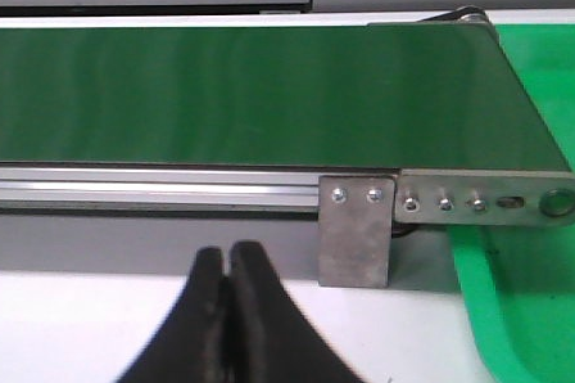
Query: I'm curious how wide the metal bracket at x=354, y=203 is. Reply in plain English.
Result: Close to 3.2 centimeters.
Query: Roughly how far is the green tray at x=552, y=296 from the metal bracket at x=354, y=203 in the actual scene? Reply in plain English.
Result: About 10.6 centimeters, straight-line.
